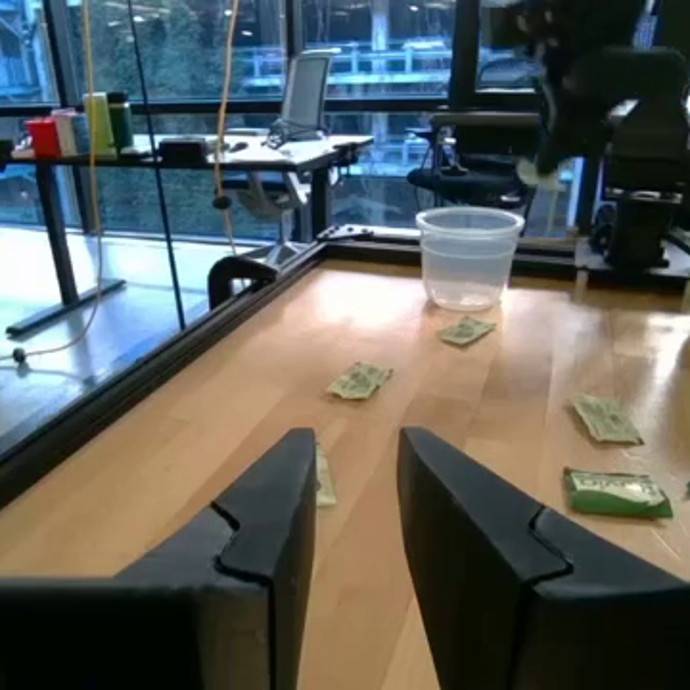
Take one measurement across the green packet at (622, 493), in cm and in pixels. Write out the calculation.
Real span ≈ 5.4 cm
Edge pixels: (568, 489), (667, 498)
Span in the image = √((667 - 568)² + (498 - 489)²) = 99 px
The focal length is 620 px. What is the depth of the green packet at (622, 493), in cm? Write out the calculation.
Distance from the camera = focal length · real span / span in the image = 620 · 5.4 / 99 = 33.8 cm
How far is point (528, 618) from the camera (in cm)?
6.6
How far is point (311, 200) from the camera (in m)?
2.555
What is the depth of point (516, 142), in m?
1.027
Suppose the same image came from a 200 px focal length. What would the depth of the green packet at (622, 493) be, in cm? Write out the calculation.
Distance from the camera = focal length · real span / span in the image = 200 · 5.4 / 99 = 10.9 cm
